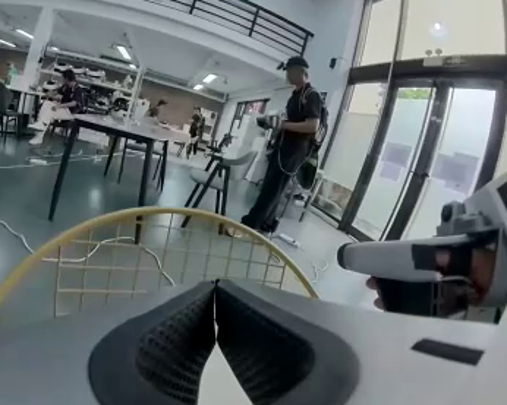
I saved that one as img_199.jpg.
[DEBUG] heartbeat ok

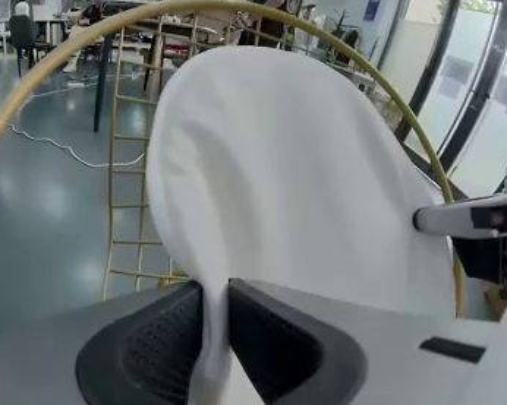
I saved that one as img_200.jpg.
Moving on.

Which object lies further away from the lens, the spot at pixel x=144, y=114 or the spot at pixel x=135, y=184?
spot at pixel x=144, y=114
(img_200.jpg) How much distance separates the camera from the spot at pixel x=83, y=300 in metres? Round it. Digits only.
0.5
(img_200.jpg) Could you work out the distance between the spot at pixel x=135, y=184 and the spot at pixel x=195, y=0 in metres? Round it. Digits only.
0.9
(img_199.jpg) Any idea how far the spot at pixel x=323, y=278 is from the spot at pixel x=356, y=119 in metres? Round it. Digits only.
2.8
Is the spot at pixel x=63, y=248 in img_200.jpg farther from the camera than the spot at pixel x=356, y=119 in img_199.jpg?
no
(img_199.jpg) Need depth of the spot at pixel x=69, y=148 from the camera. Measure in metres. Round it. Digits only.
1.0
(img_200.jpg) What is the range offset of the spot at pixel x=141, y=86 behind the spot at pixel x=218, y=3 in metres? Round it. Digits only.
1.9
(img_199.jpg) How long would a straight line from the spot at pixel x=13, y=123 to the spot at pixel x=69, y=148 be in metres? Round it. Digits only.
2.9
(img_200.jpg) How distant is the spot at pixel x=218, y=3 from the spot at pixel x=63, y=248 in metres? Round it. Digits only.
0.8
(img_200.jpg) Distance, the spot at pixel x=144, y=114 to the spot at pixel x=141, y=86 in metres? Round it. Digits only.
0.9
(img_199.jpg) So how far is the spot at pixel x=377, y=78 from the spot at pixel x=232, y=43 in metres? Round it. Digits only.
2.5
